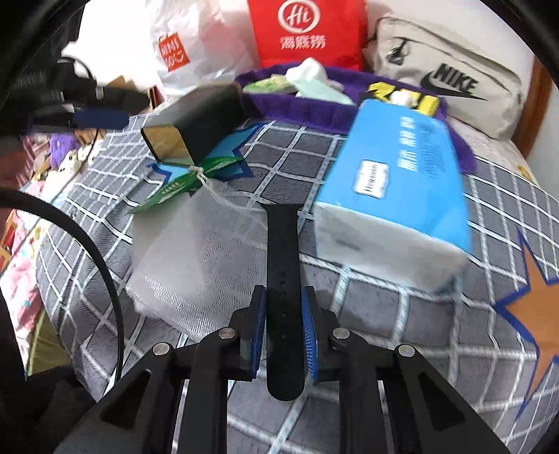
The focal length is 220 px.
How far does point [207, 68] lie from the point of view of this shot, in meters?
0.343 m
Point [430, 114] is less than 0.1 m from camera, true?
no
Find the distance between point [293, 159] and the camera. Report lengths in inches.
8.1 in
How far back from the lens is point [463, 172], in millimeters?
173 mm
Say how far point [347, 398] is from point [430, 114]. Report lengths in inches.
12.6 in
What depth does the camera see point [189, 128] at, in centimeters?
19.0 cm
